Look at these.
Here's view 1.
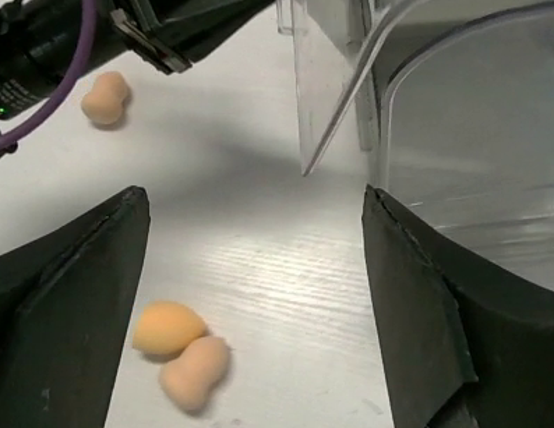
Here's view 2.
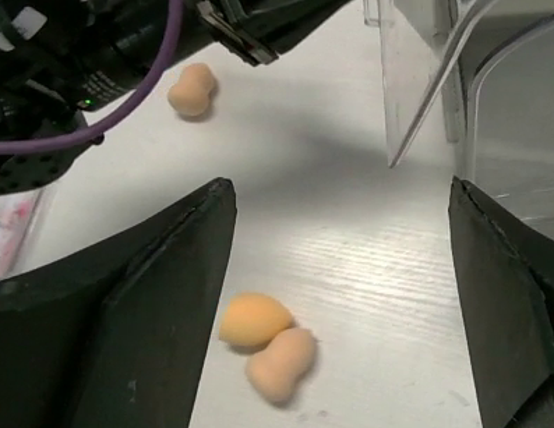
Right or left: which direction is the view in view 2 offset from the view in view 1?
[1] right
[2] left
[2] left
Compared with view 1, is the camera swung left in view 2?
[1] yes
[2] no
[1] yes
